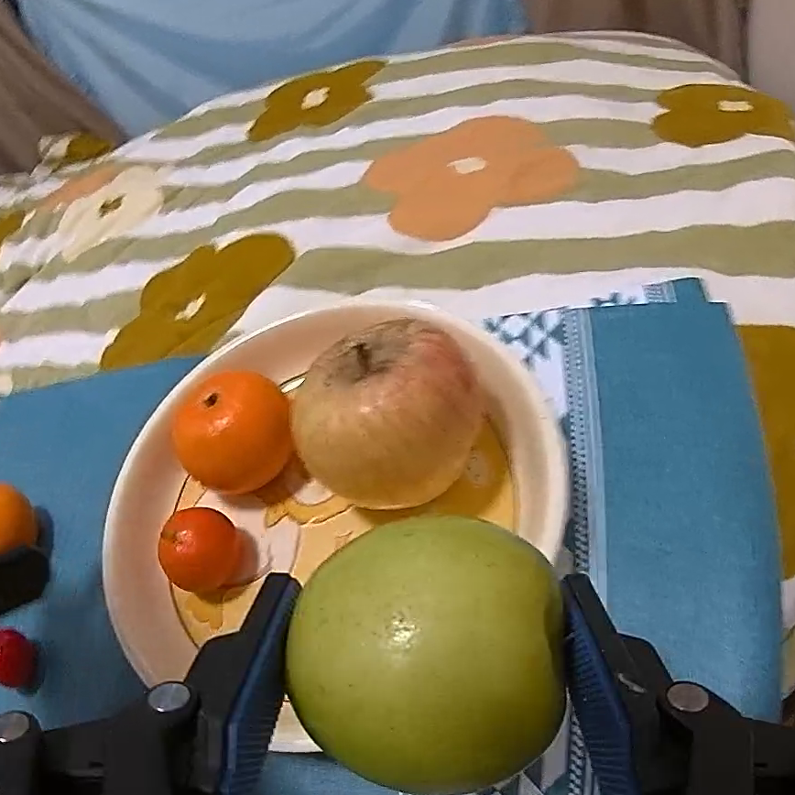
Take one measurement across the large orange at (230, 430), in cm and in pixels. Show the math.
Actual size ≈ 5.2 cm
Edge pixels: (226, 372), (235, 493)
Apparent size = √((235 - 226)² + (493 - 372)²) = 121 px
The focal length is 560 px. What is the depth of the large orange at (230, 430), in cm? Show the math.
Depth = focal length · actual size / apparent size = 560 · 5.2 / 121 = 24.1 cm
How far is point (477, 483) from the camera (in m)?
0.226
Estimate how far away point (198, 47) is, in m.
1.137
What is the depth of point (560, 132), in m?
0.678
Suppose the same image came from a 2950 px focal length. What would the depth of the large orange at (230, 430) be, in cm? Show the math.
Depth = focal length · actual size / apparent size = 2950 · 5.2 / 121 = 126.8 cm
